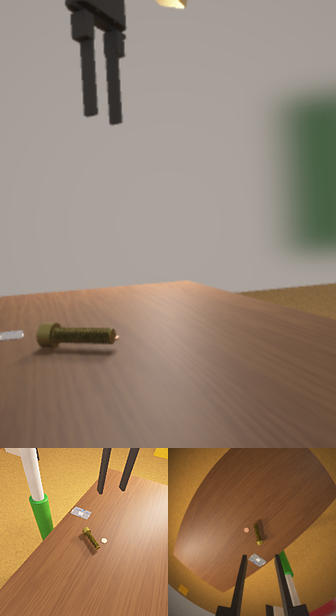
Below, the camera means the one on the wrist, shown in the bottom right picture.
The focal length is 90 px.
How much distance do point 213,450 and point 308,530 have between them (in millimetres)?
1660

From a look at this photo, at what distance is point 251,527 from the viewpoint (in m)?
0.41

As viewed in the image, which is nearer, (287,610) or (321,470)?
(287,610)

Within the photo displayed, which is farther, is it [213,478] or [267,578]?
[267,578]

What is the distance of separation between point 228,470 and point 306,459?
360 millimetres

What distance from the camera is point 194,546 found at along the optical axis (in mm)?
487

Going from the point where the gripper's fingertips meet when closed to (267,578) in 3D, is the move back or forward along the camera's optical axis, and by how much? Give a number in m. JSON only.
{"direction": "forward", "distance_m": 1.272}

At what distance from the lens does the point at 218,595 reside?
5.935 feet

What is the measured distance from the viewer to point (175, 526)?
3.949ft

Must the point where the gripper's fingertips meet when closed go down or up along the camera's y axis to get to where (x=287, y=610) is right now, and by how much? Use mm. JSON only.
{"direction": "down", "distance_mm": 26}

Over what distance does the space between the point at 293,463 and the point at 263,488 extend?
18.1 cm

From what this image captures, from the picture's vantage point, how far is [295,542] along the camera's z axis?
1.13 m

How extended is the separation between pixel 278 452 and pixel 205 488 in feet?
1.19

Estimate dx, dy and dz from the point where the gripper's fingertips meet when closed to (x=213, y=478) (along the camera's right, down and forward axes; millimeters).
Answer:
(-194, -281, 205)

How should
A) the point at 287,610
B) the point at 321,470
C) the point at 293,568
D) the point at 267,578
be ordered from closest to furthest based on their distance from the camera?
the point at 287,610 → the point at 321,470 → the point at 293,568 → the point at 267,578

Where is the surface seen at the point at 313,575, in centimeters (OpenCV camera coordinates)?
(116.1, 85.2, 135.2)

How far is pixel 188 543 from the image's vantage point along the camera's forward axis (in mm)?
483

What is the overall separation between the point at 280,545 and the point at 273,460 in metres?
0.40

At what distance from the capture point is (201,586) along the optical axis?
5.789ft

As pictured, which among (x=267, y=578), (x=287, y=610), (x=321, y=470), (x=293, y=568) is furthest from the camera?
(x=267, y=578)

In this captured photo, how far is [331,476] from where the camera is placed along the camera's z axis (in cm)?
72.7

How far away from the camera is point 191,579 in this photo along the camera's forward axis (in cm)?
170.2

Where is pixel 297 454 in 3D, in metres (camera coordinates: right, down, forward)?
(0.191, -0.352, 0.266)

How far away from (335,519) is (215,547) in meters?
1.53

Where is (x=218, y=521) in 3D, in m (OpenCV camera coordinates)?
(-0.160, -0.048, 0.416)

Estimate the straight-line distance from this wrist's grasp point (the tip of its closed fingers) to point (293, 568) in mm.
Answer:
1455
